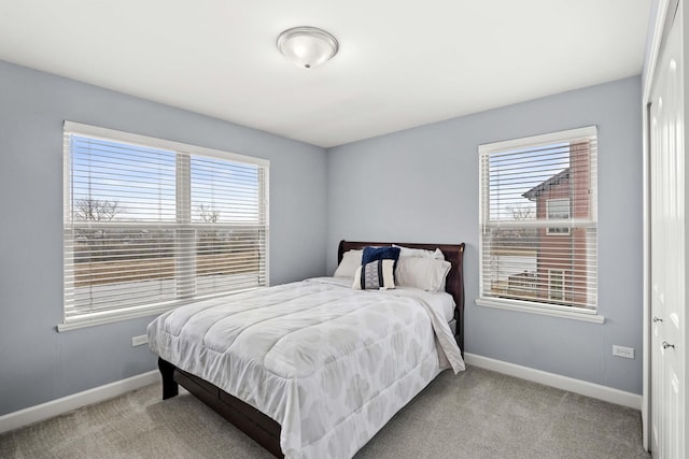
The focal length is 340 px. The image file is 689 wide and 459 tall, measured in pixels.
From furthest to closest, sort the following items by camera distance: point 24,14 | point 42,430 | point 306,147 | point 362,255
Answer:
point 306,147
point 362,255
point 42,430
point 24,14

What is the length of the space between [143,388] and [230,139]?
98.0 inches

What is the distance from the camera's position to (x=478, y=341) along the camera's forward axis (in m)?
3.28

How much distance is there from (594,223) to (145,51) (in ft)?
11.5

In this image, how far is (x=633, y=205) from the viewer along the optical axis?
251cm

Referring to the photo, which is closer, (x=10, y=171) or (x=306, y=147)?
(x=10, y=171)

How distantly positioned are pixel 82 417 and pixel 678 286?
347 cm

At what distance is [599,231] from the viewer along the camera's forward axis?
8.70ft

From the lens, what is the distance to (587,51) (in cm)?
220

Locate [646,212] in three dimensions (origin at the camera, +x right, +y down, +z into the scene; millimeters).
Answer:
(1808, -103, 2008)

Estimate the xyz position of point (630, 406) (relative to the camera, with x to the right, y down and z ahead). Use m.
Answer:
(2.13, 1.32, 2.50)

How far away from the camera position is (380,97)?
9.61 ft

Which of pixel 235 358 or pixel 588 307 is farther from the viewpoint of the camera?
pixel 588 307

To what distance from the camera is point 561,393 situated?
2705 millimetres

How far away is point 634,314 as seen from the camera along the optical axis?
2.52m

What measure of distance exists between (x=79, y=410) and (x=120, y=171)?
1.87 metres

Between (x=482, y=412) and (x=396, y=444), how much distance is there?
2.56 feet

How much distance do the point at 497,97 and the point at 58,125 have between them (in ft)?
11.5

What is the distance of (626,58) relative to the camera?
2277mm

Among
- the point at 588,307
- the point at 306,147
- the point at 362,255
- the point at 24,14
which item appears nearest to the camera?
the point at 24,14

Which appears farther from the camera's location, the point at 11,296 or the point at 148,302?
the point at 148,302

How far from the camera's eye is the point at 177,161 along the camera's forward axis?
3.19 m

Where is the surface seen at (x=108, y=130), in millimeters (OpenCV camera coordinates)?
(-1913, -802, 2715)
